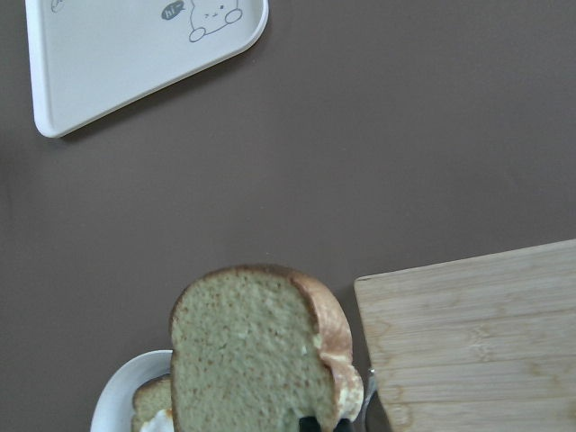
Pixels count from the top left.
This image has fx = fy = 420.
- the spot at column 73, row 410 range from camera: 17 inches
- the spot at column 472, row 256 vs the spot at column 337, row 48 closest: The spot at column 472, row 256
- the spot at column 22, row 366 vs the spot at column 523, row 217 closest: The spot at column 523, row 217
